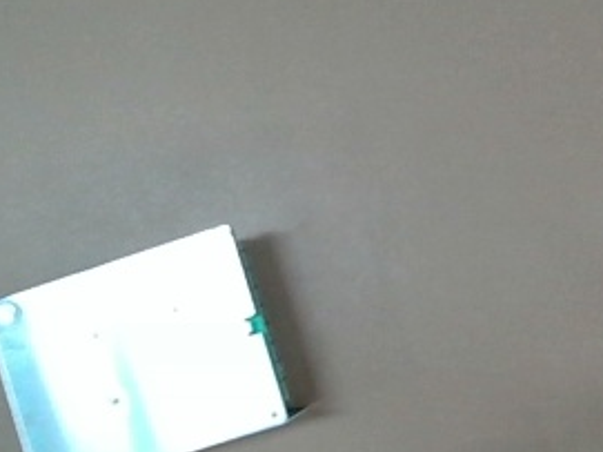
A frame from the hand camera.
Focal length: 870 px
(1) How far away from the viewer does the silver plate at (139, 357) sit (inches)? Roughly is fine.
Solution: 17
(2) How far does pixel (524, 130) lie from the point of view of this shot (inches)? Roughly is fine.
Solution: 17
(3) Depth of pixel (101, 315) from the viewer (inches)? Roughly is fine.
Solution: 17
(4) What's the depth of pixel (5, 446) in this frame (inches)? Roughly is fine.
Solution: 19
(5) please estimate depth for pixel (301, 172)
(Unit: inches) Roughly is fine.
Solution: 18
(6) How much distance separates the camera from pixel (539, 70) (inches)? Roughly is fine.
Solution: 17
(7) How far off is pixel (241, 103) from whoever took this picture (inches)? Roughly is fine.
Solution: 18
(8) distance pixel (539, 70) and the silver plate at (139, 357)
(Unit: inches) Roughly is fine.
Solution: 10
